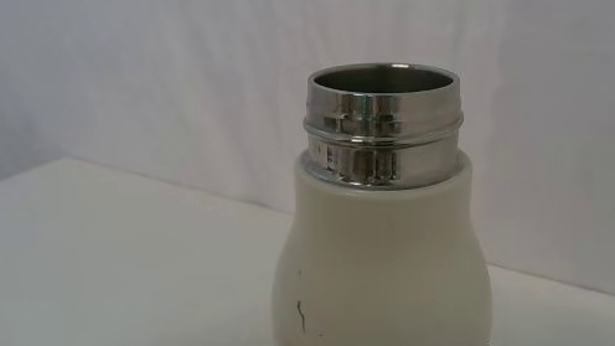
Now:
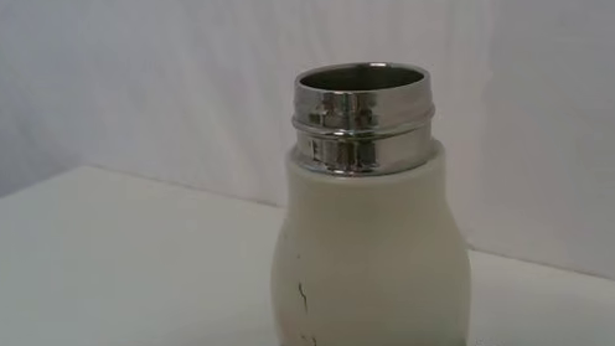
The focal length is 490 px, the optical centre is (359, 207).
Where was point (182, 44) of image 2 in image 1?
[175, 37]
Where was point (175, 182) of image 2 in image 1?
[164, 181]
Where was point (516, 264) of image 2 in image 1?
[518, 277]
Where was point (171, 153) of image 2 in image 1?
[161, 150]
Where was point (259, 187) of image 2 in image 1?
[252, 189]
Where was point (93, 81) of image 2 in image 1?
[80, 72]
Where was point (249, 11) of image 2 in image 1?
[247, 5]
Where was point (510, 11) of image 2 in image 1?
[523, 15]
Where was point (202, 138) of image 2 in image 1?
[194, 135]
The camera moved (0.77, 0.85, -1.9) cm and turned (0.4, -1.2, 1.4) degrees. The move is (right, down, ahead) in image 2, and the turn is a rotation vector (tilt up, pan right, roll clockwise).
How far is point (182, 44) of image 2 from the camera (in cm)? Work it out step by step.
Same point in image 1: (175, 37)
Lens distortion: small
Without the rotation = (175, 37) rotated by (-0.4, 1.2, -1.4) degrees = (183, 46)
Disparity in y = 46 − 44 = 2 px, too small to triangulate
Depth ≈ 51.7 cm
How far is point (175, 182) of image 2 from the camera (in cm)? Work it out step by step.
Same point in image 1: (164, 181)
Lens distortion: small
Without the rotation = (164, 181) rotated by (-0.4, 1.2, -1.4) degrees = (175, 189)
Disparity in y = 189 − 182 = 7 px, too small to triangulate
Depth ≈ 63.2 cm
